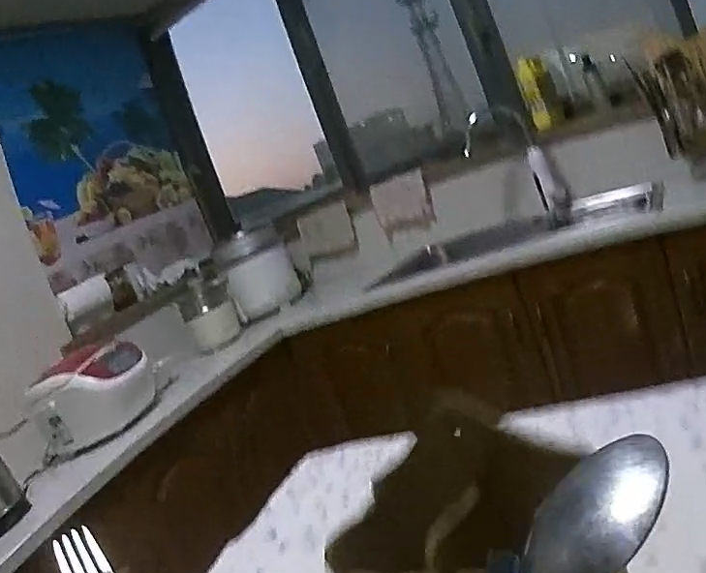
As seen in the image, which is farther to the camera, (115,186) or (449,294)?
(115,186)

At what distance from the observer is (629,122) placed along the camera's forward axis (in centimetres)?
156.8

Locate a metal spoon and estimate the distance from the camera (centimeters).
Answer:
[600, 515], 9.6 centimeters

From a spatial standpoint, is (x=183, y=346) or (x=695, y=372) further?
(x=183, y=346)

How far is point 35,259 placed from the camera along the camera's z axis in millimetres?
1712

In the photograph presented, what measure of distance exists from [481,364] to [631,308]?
0.401 m

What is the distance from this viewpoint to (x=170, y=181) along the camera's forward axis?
8.039 feet

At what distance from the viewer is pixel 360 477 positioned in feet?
2.240

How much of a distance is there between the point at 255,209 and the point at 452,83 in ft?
3.231

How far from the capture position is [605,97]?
5.412ft

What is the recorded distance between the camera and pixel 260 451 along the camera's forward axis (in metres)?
1.525

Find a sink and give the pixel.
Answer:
(504, 244)

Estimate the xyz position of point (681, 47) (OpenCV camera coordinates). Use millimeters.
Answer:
(790, -673, 1310)

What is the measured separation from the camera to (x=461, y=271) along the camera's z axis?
141.0 centimetres

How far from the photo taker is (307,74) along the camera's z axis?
2.257 m

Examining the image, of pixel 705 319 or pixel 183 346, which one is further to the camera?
pixel 183 346

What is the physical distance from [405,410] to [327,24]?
1496mm

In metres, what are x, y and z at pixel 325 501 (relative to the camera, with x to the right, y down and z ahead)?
(-0.038, 0.245, 0.664)

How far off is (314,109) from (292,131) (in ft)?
0.422
